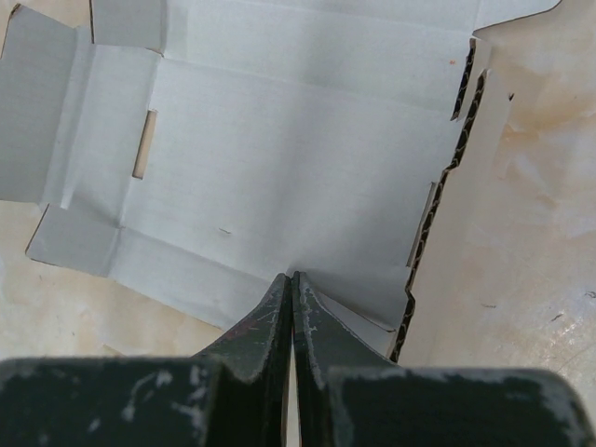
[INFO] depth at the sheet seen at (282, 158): 14.7 cm
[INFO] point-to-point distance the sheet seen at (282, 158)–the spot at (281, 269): 4.0 cm
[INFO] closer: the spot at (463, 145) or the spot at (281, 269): the spot at (463, 145)
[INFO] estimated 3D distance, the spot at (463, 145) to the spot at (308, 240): 6.0 cm
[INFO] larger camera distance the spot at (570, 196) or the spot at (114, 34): the spot at (114, 34)
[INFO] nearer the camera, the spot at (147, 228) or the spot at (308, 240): the spot at (308, 240)
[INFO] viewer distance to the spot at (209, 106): 15.8 cm
